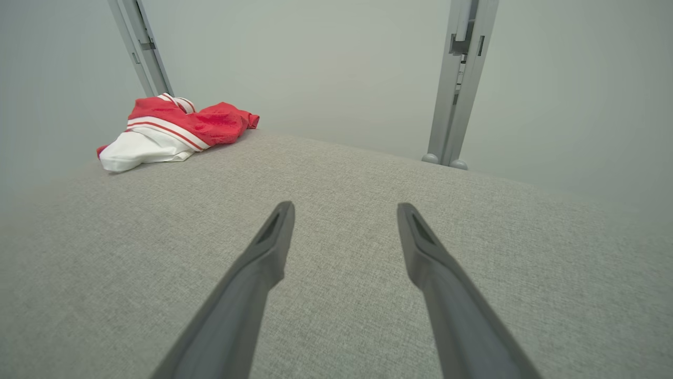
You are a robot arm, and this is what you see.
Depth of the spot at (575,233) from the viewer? 234 mm.
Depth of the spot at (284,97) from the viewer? 768 mm.
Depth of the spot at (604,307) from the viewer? 172 mm.
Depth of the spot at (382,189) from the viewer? 298 mm.
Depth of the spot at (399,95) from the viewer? 608 mm.
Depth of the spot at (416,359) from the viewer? 153 mm.
